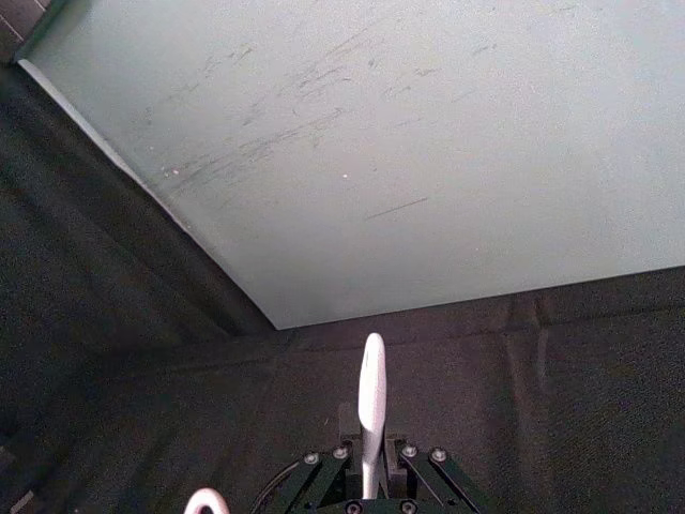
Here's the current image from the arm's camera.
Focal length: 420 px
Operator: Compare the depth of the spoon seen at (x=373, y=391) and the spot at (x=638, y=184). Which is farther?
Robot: The spot at (x=638, y=184).
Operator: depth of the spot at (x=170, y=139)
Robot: 30.6 inches.
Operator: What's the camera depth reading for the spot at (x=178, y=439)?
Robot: 19.0 inches.
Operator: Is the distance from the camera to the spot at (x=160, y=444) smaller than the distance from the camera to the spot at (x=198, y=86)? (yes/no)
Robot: Yes.
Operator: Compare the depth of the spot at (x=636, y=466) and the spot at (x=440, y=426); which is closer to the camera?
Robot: The spot at (x=636, y=466).
